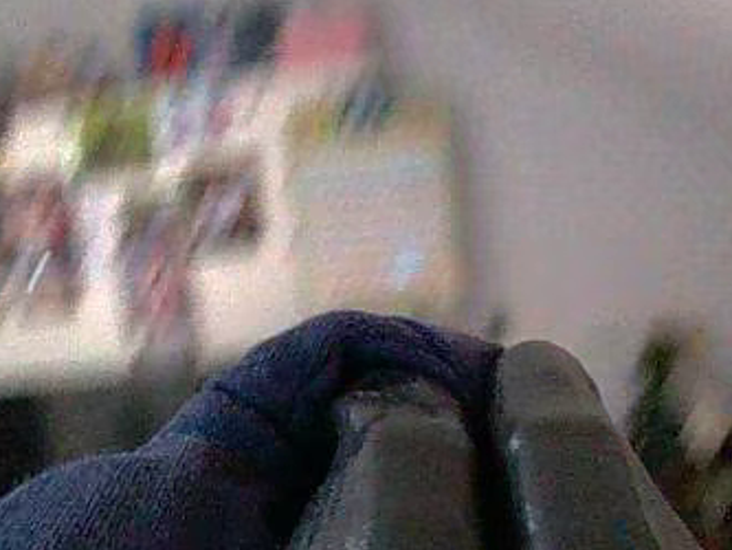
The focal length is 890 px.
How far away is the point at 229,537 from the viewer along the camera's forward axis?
8.0 centimetres

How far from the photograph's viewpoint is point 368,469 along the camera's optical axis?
0.073 m

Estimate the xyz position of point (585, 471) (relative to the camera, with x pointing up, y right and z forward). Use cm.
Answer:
(-1.5, 1.7, 6.9)

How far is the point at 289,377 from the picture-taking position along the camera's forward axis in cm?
9.6

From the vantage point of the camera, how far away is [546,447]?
2.90 inches

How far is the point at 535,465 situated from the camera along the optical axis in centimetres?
7.1

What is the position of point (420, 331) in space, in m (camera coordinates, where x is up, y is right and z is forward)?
(-0.007, 0.006, 0.104)

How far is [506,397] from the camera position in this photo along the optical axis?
8.8cm

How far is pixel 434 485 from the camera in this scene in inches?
2.73

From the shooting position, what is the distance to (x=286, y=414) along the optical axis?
9.3 cm

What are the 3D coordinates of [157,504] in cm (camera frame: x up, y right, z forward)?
(-2.1, -1.9, 8.0)

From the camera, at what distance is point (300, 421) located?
93mm
